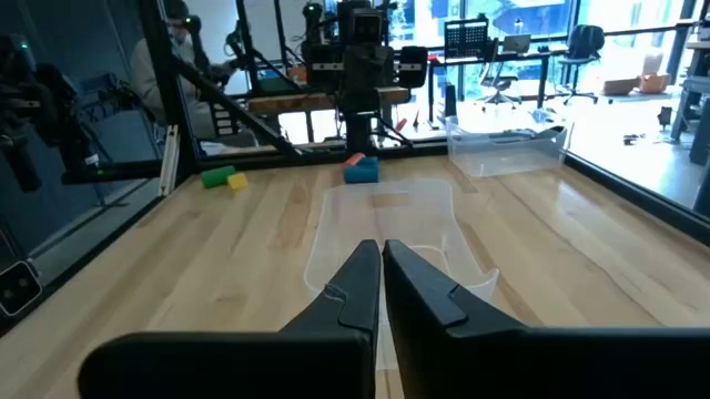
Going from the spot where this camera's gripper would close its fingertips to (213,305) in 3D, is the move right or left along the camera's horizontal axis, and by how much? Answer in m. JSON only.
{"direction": "left", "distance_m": 0.154}

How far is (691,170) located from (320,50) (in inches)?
130.67

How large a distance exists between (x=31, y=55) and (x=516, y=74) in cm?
456.9

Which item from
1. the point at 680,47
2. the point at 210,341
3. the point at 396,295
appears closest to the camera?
the point at 210,341

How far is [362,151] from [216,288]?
1.432 feet

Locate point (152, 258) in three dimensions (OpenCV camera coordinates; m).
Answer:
(-0.257, 0.077, 0.456)

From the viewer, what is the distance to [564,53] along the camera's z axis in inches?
162.84

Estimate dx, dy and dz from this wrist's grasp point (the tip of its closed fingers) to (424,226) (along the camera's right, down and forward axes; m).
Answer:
(0.081, 0.019, 0.368)

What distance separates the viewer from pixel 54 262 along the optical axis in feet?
1.492

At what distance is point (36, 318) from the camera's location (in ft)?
1.197

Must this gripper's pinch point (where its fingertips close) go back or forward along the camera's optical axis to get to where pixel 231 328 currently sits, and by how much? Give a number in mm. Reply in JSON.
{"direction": "forward", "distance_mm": 222}

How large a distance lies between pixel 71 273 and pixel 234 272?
210mm

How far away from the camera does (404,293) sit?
81mm

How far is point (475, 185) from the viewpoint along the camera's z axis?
1.926ft

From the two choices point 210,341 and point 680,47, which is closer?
point 210,341

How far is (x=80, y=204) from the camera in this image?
2488 mm

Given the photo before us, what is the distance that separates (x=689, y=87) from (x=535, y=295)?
3972 millimetres

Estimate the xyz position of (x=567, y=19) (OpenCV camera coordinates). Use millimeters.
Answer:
(2381, -2002, 3991)

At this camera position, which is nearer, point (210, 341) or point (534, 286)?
point (210, 341)

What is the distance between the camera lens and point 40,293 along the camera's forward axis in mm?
385

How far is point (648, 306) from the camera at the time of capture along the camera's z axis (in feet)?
1.043

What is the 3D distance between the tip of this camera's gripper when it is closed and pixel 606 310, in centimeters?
30.9

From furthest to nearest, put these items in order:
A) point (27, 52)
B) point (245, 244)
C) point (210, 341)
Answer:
point (27, 52) > point (245, 244) > point (210, 341)

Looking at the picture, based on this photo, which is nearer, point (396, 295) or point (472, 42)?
point (396, 295)

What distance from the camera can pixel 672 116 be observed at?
11.084 feet

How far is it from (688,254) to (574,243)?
107 mm

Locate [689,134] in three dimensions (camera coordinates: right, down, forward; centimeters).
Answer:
(296.6, -56.3, 316.0)
